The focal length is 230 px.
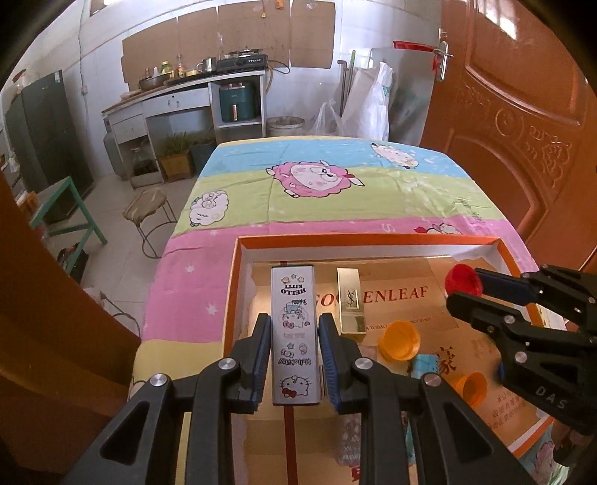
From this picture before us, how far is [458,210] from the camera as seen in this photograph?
28.0cm

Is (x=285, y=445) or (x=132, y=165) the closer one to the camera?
(x=285, y=445)

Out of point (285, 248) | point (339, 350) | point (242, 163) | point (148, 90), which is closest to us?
point (339, 350)

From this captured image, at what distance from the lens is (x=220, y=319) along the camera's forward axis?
0.173 metres

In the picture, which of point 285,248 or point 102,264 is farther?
point 102,264

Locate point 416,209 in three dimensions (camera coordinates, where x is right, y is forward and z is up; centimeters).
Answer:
(16.2, 27.3, 6.9)

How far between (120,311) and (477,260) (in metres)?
1.242

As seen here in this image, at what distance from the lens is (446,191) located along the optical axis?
0.315 m

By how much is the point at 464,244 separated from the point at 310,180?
0.217 metres

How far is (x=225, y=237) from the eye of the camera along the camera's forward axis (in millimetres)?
232

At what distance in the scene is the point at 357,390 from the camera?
7.0 cm

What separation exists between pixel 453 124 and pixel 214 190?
867 mm

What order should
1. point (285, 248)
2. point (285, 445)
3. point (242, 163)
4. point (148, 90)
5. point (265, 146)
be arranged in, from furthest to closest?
point (148, 90) > point (265, 146) > point (242, 163) > point (285, 248) > point (285, 445)

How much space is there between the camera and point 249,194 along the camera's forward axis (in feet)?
0.937

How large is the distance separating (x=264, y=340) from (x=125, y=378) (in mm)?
140

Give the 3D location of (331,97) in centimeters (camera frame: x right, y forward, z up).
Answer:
(28.8, 150.7, 133.4)

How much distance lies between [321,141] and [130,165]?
178.9cm

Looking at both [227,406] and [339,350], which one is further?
[339,350]

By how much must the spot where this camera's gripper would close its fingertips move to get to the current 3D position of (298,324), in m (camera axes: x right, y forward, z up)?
(0.001, -0.014, 0.002)

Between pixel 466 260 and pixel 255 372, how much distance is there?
0.252m

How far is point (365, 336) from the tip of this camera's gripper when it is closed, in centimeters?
5.2

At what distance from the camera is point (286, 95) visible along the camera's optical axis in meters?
1.466

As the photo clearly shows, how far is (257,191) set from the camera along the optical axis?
0.951 ft

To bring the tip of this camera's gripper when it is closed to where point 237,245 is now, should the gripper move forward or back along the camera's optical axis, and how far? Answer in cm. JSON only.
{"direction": "forward", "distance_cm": 5.1}

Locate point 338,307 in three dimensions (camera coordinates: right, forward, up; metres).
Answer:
(0.031, 0.161, -0.034)

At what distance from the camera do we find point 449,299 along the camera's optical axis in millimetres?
123

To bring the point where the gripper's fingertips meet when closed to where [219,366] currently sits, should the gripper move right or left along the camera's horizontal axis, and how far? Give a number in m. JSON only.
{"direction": "left", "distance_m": 0.028}
